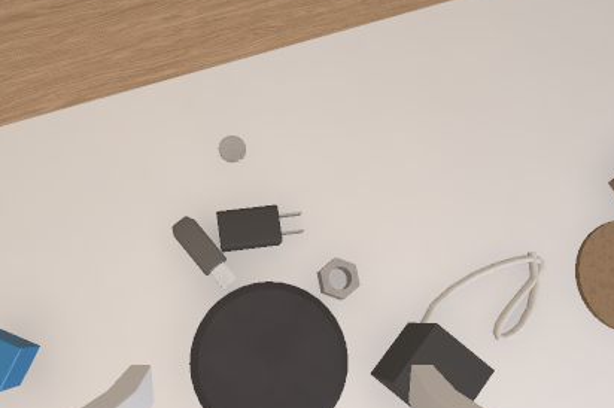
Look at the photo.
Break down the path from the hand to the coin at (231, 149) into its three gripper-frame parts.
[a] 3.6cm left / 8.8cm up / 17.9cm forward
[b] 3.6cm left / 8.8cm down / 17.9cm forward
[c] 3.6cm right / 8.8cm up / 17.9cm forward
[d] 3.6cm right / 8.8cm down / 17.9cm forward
a
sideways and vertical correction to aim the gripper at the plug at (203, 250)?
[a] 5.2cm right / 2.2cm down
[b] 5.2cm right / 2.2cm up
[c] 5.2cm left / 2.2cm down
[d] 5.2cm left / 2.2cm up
d
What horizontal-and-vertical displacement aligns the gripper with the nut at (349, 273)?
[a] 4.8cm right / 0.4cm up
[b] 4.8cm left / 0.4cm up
a
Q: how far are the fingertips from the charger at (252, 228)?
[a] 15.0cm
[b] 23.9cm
a
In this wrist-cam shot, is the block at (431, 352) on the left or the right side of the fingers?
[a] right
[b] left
a
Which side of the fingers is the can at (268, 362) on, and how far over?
0.5cm left
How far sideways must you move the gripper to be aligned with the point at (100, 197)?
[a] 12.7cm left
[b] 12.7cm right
a
